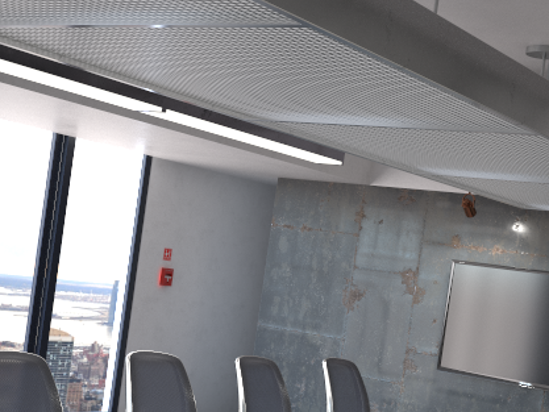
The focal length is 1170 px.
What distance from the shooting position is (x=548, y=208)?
764 cm

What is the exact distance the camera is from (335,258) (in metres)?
10.8

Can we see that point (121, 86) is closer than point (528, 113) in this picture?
No

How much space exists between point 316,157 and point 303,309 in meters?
3.29

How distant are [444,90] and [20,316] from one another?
6.91 metres

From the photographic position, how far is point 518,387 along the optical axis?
31.7ft

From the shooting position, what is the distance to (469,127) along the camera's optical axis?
14.5 ft

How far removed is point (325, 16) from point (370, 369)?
773 centimetres

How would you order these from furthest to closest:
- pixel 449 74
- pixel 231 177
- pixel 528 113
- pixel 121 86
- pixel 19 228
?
pixel 231 177 > pixel 19 228 > pixel 121 86 > pixel 528 113 > pixel 449 74

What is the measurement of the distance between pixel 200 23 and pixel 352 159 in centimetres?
730

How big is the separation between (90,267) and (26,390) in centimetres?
548

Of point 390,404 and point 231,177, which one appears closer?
point 390,404

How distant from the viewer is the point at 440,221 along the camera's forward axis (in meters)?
10.2

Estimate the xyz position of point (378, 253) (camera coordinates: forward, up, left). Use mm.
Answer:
(10520, -429, -935)

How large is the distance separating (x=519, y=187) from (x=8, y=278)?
481 cm

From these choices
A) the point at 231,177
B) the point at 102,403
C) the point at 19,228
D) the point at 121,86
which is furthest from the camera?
the point at 231,177

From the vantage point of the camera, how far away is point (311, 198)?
10978mm

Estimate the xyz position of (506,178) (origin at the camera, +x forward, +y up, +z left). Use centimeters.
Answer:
(607, 14, -119)

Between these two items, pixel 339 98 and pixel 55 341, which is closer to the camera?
pixel 339 98

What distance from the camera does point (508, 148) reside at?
4929 millimetres

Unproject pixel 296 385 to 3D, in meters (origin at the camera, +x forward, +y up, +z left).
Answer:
(10.81, -1.67, -0.21)

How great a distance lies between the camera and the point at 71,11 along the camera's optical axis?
3275 mm

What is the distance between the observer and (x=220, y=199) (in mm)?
11917
